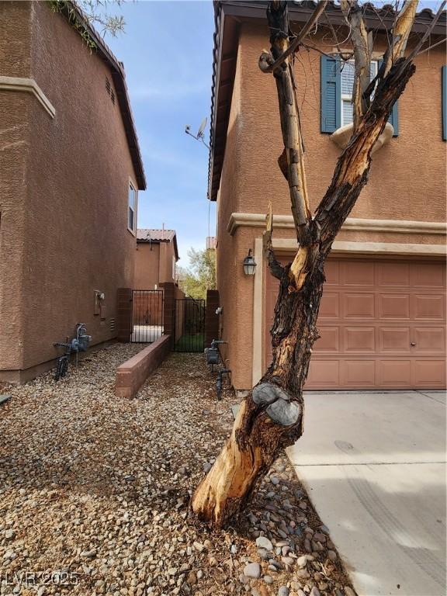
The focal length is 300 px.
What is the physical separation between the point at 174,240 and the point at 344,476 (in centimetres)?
2209

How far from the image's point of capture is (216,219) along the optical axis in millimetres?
13234

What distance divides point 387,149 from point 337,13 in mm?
2279

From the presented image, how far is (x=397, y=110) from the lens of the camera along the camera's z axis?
543 cm

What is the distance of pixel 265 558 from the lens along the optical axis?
193 cm

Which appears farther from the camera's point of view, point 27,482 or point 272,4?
point 27,482

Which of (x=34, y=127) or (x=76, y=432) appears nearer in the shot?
(x=76, y=432)

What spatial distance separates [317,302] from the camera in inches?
82.4

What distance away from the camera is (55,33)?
591cm

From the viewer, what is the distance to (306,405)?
464cm

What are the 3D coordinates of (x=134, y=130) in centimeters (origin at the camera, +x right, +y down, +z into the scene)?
(-344, -647, 1162)

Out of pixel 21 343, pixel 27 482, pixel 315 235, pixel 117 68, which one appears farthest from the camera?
pixel 117 68

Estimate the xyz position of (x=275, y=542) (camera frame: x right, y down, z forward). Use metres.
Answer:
(0.35, 1.68, 2.06)

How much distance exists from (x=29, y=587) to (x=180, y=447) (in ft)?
5.68

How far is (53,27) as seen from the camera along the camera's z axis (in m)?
5.82

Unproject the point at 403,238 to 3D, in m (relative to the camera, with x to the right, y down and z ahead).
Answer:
(3.21, -1.06, 5.36)

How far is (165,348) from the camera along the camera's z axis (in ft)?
27.4

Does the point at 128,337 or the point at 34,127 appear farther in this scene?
the point at 128,337

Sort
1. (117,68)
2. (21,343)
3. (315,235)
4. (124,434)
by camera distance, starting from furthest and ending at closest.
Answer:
(117,68), (21,343), (124,434), (315,235)

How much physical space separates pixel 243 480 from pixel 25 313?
184 inches

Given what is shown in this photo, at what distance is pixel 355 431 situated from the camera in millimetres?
3814

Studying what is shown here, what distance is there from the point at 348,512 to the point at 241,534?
943mm

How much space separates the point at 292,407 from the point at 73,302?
250 inches
